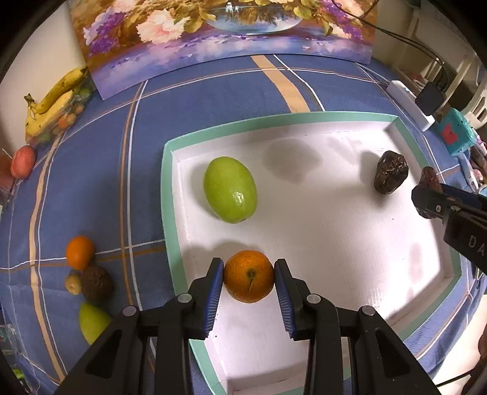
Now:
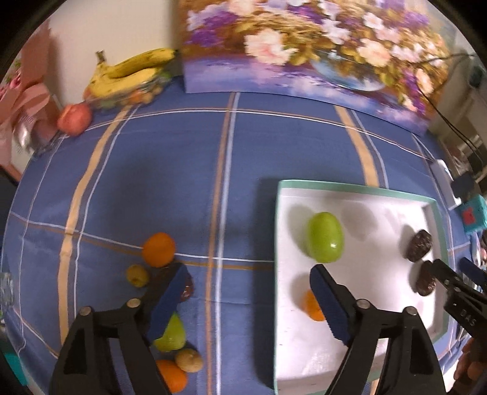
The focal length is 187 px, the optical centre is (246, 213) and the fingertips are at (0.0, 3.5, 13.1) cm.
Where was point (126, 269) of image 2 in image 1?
[65, 280]
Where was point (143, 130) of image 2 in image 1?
[69, 149]
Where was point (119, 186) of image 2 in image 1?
[56, 207]
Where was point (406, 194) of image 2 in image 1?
[353, 113]
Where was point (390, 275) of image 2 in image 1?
[355, 217]
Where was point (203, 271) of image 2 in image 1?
[120, 263]
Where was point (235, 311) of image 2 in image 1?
[154, 301]
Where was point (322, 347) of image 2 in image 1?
[272, 336]
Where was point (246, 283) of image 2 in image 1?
[157, 266]
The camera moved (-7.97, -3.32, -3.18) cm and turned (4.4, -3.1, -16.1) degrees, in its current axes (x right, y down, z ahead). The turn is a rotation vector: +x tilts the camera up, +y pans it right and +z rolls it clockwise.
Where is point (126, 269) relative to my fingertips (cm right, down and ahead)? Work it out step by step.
In image 1: (65, 280)
Lens distortion: too large to triangulate
Estimated depth ≈ 17.3 cm
Right of the camera ≈ -13.6 cm
Down from the camera ≈ 6.3 cm
From the fingertips = (right, down, depth) − fingertips = (-13.6, 6.3, 17.3) − (0.0, 3.5, 13.1) = (-13.6, 2.8, 4.2) cm
Would closing now pinch that exact spot? no
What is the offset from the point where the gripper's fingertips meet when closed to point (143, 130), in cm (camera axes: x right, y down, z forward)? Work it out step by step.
In image 1: (69, 149)
Lens distortion: too large to triangulate
Estimated depth ≈ 25.0 cm
Right of the camera ≈ -16.8 cm
Down from the camera ≈ -13.6 cm
From the fingertips = (right, down, depth) − fingertips = (-16.8, -13.6, 25.0) − (0.0, 3.5, 13.1) = (-16.8, -17.1, 11.9) cm
Would closing now pinch that exact spot? no
